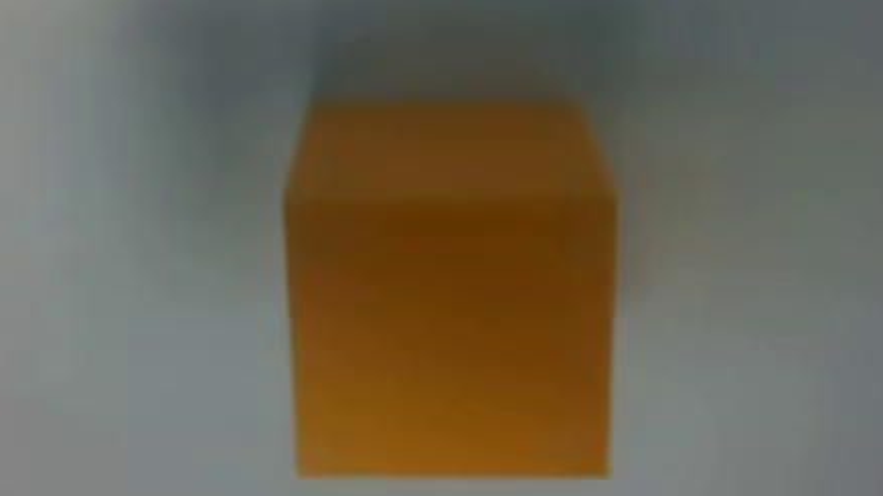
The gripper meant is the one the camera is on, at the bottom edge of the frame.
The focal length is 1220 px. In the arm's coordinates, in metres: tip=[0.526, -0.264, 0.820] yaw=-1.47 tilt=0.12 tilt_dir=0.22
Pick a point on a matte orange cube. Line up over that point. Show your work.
Matte orange cube: pixel (450, 288)
Going straight down, the gripper lands at: (423, 346)
Error right in the picture ≈ 0.003 m
Error up in the picture ≈ 0.008 m
Picture right, in the arm's axes = (cos(yaw), sin(yaw)) = (cos(-1.47), sin(-1.47)) = (0.101, -0.995)
Picture up, in the arm's axes = (-sin(yaw), cos(yaw)) = (0.995, 0.101)
Move = error right × picture right + error up × picture up = 0.003 × (0.101, -0.995) + 0.008 × (0.995, 0.101) = (0.008, -0.002) m
Goal = tip + move = (0.526, -0.264) + (0.008, -0.002) = (0.534, -0.266) m
Distance to move = √(0.008² + (-0.002)²) = 0.008 m
Lined up before moving (within 0.02 m)? 0.008 < 0.02, so yes
